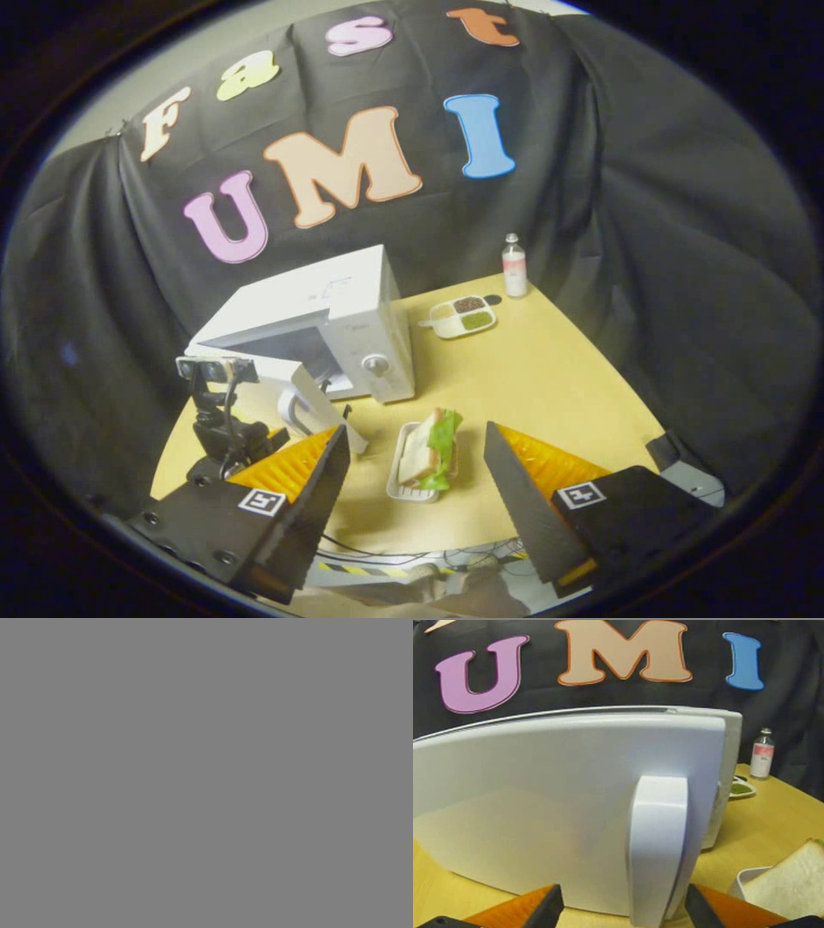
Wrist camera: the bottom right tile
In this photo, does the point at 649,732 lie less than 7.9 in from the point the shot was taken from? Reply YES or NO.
YES
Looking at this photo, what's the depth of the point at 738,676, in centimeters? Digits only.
57.4
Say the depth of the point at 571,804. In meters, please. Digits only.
0.136
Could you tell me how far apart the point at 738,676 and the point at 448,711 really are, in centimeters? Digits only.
84.7
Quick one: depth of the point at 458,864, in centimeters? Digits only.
22.6
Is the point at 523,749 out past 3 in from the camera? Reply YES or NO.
YES
